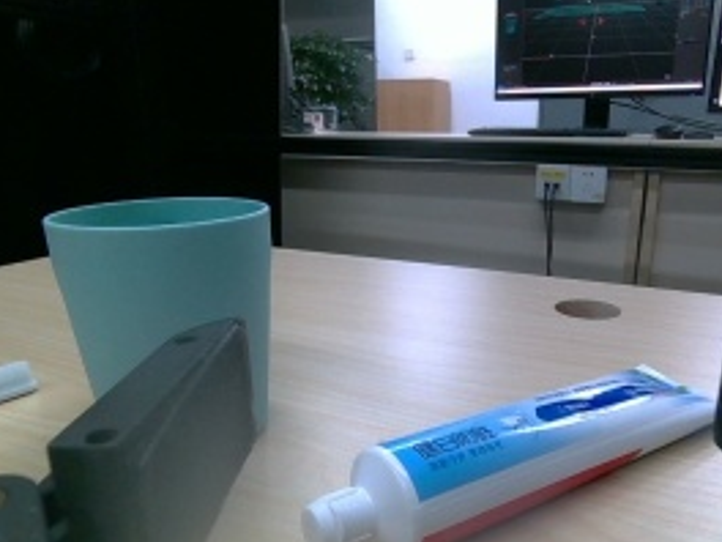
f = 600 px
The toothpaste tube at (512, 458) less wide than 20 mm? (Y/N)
N

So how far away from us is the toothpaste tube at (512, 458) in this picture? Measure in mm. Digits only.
201

